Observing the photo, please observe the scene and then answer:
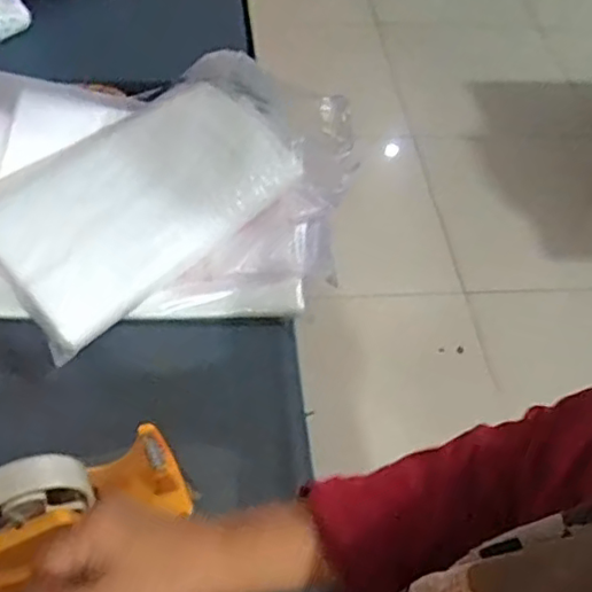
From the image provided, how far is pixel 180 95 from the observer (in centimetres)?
77.4

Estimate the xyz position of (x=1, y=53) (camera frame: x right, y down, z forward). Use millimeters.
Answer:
(-427, -352, 1012)

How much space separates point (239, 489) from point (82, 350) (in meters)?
0.19

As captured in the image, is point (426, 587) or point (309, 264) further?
point (309, 264)

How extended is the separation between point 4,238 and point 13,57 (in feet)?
1.66

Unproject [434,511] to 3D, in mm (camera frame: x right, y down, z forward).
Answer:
(76, 118, 383)

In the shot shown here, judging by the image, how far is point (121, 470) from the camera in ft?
1.75

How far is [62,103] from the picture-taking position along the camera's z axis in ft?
2.50

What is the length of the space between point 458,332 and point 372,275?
26.3 centimetres

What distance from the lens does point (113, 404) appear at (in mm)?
622

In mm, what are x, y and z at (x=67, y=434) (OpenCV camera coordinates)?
(-203, 122, 606)

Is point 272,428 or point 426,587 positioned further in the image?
point 272,428

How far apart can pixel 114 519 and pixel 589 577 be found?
0.24 meters

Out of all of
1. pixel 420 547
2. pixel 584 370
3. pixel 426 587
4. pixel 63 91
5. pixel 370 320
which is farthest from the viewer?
pixel 584 370

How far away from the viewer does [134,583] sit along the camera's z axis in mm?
359

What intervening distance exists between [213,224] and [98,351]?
0.18 metres

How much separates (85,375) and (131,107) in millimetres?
325

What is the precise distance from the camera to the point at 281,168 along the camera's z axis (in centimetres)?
74.8

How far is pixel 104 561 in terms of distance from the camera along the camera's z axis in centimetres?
36.1

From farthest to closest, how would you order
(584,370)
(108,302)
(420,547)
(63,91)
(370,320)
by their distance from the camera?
(584,370)
(370,320)
(63,91)
(108,302)
(420,547)

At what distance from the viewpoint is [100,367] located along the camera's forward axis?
2.088 feet

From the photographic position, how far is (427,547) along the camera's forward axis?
366 mm

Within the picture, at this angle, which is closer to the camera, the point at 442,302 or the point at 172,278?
the point at 172,278
